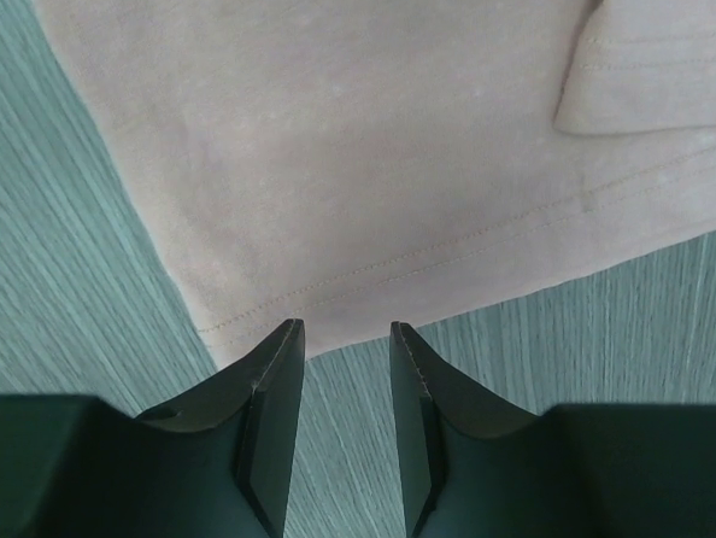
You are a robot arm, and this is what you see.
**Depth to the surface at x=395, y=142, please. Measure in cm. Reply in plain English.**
About 14.3 cm from the camera.

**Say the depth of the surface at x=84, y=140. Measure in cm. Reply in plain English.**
Around 13.0 cm.

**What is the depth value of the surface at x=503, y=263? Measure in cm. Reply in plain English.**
It's 16.7 cm away.

